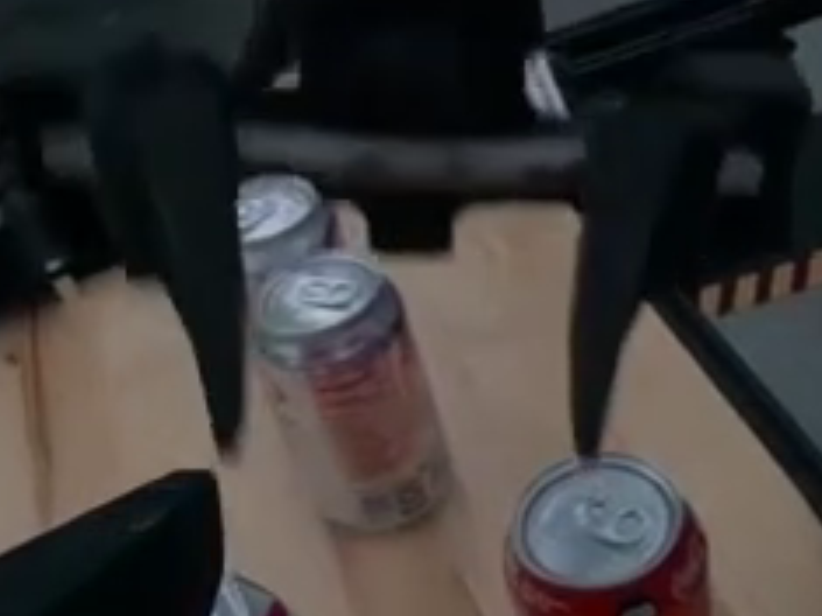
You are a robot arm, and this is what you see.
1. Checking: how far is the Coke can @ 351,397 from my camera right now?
around 47.3 centimeters
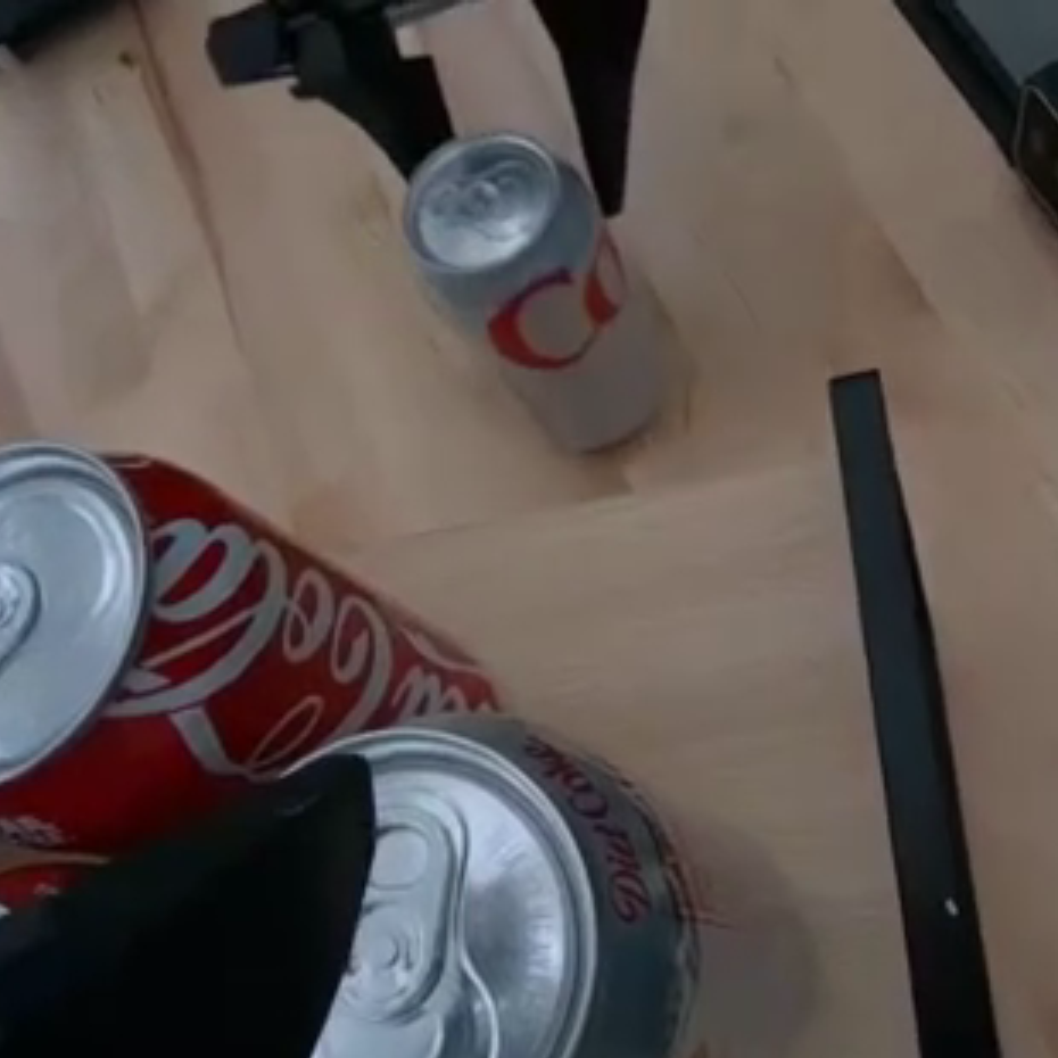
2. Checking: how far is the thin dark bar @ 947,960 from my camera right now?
around 19.6 centimeters
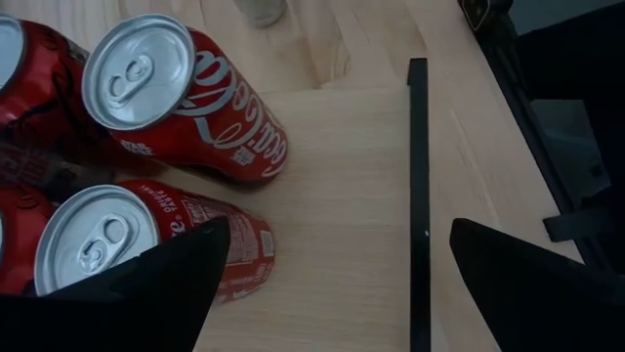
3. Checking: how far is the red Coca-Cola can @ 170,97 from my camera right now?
around 12.4 centimeters
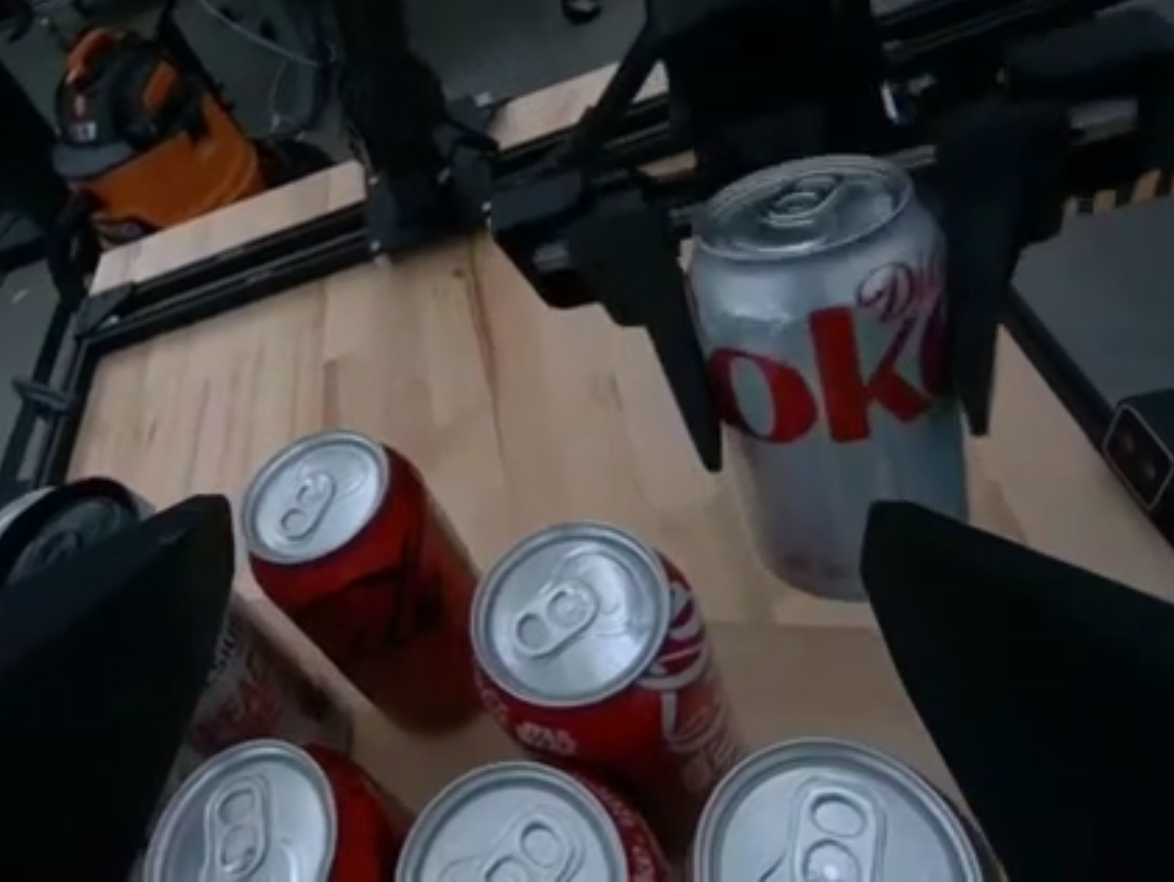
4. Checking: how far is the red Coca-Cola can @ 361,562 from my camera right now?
around 28.0 centimeters
